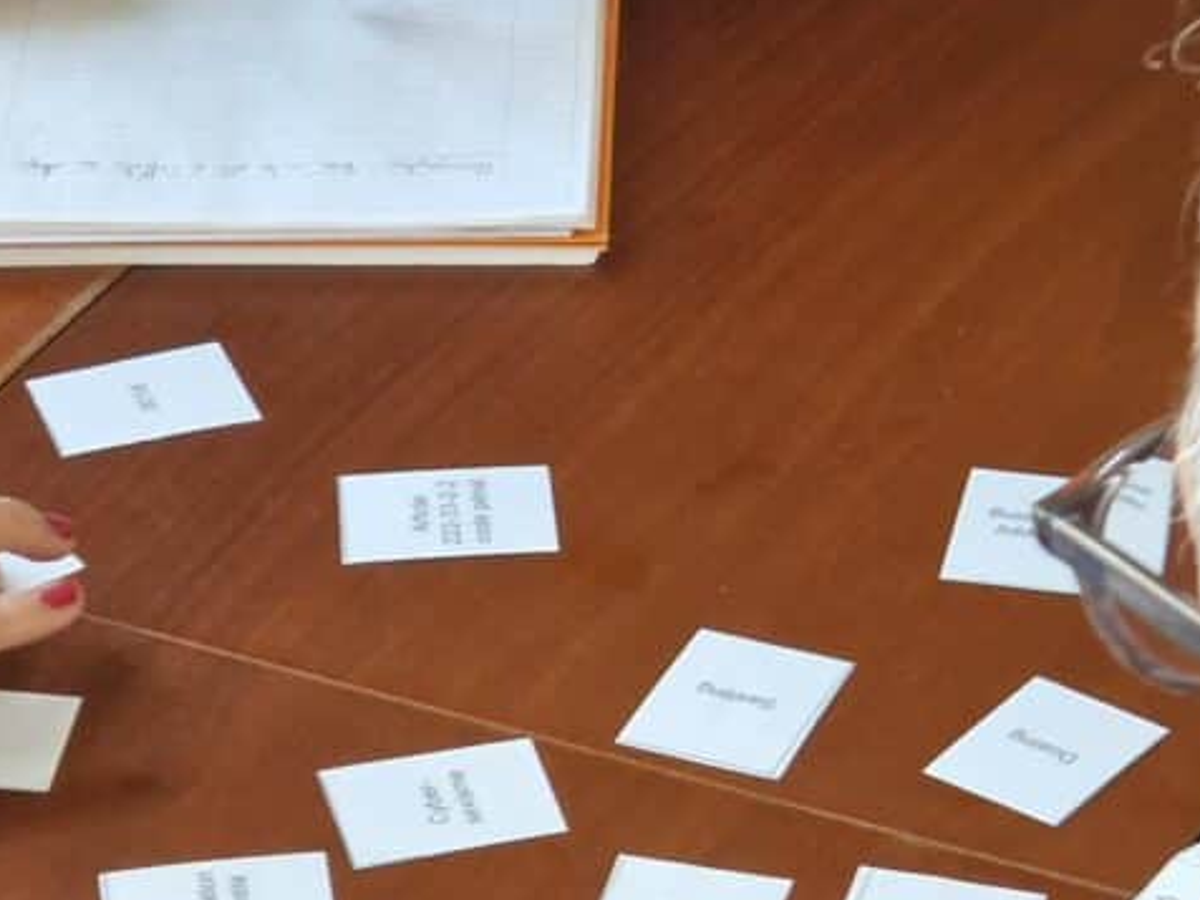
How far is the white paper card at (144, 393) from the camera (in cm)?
141.2
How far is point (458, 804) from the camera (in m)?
1.203
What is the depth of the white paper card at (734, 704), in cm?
123.4
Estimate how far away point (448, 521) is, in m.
1.333
